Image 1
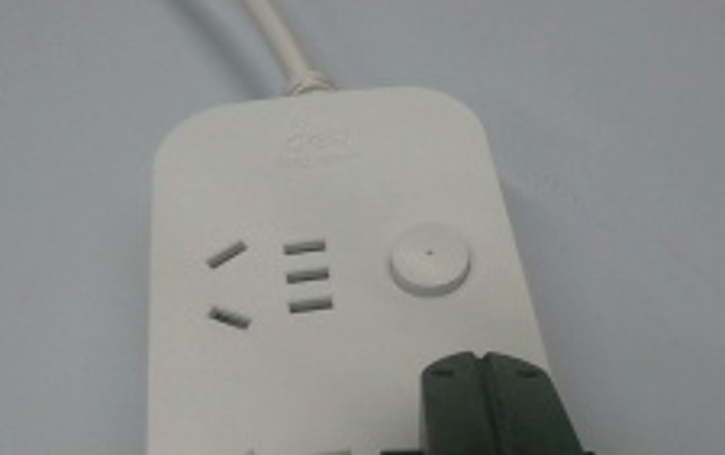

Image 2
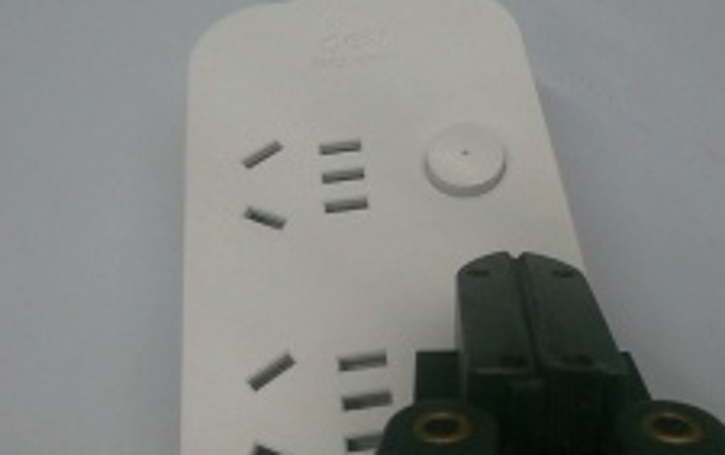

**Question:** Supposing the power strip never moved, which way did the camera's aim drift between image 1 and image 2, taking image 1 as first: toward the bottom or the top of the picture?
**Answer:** the bottom

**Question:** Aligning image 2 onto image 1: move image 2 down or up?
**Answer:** down

